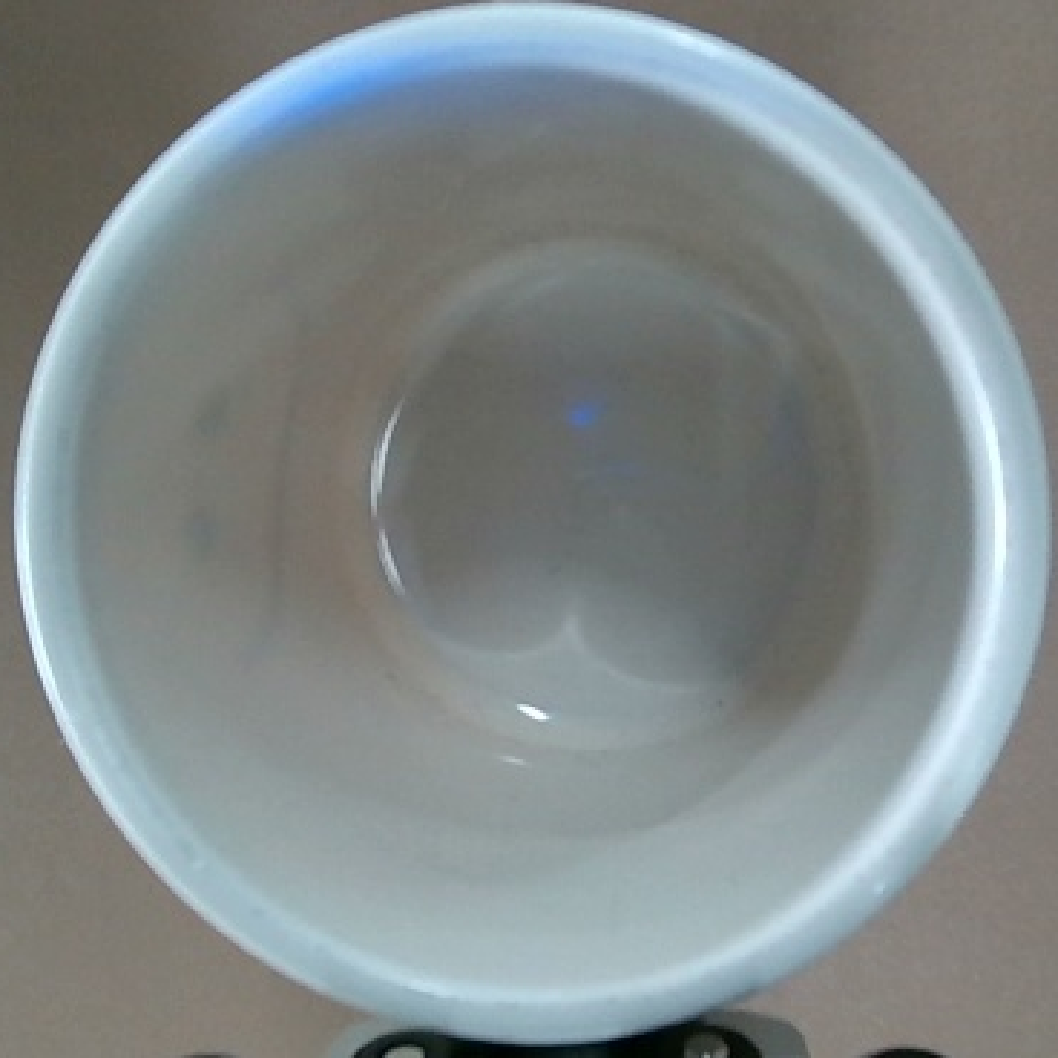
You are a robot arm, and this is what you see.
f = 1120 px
> From the camera, how far is the white mug, in m? Just the number.
0.188
> How wide should I open the fingers to get around the white mug, in m? Just the number.
0.095
